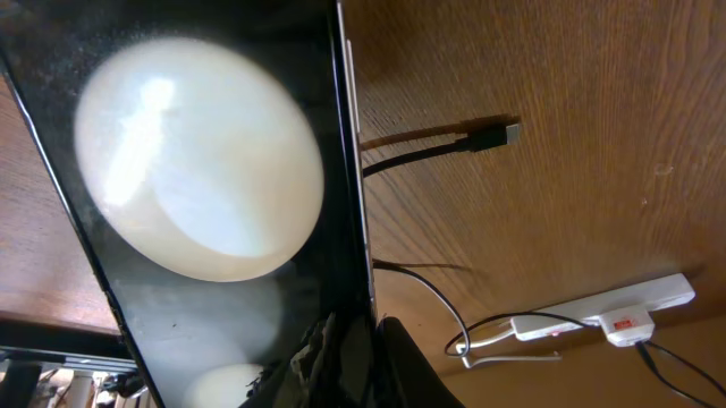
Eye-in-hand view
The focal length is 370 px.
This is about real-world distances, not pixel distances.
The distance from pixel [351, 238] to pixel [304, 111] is 3.0 centimetres.
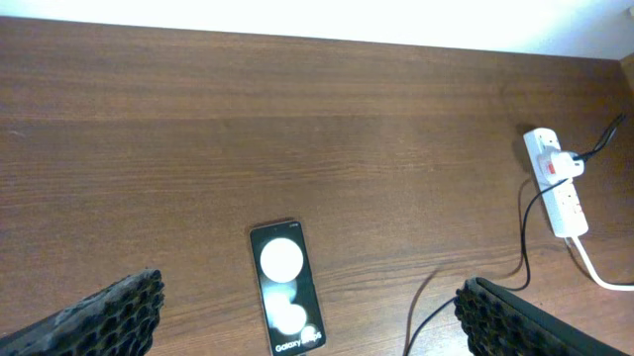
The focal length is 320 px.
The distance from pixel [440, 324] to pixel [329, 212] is 23.4 centimetres.
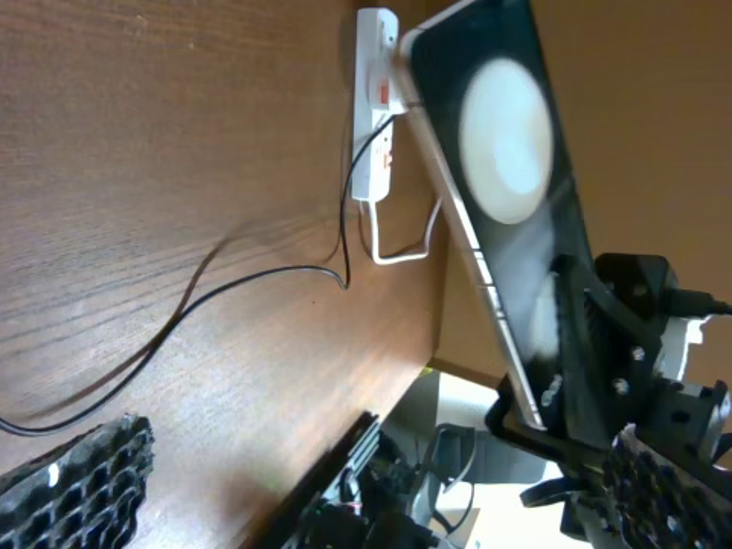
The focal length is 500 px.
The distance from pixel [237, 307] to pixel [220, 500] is 18.7 centimetres.
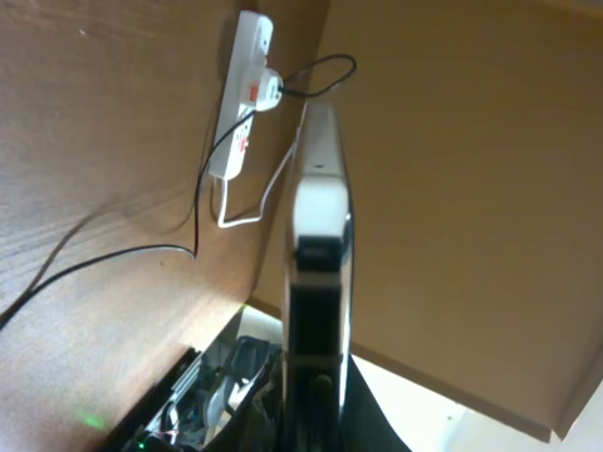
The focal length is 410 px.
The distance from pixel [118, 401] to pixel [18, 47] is 43.4 centimetres.
